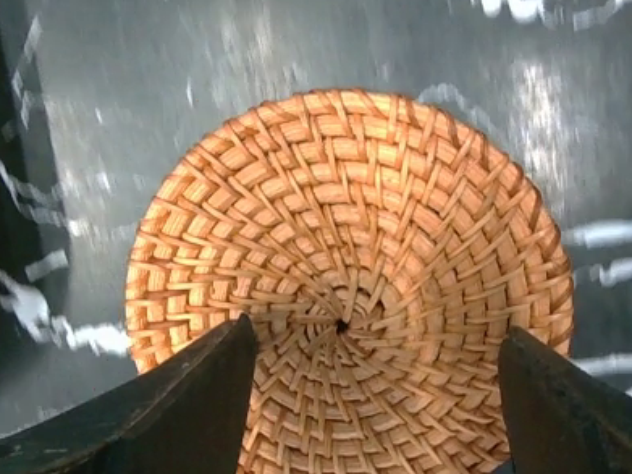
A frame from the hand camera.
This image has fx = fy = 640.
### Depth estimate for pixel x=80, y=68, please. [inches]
6.1 inches.

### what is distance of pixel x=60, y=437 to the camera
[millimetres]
84 millimetres.

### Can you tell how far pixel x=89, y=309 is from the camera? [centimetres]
16.4 centimetres.

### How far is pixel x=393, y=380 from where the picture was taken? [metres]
0.150 metres.

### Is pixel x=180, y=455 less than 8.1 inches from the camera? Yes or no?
Yes.

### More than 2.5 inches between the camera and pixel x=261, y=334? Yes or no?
Yes.

